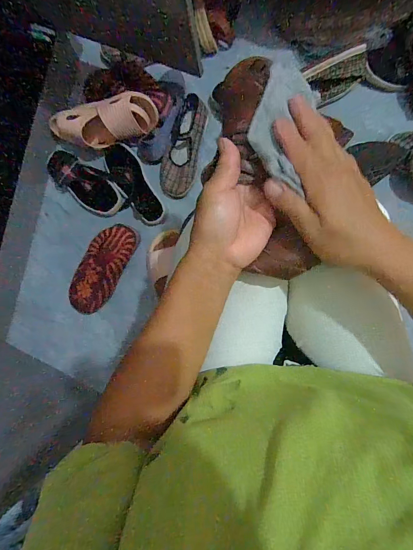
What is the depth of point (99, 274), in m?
0.723
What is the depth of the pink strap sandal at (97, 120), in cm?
73.1
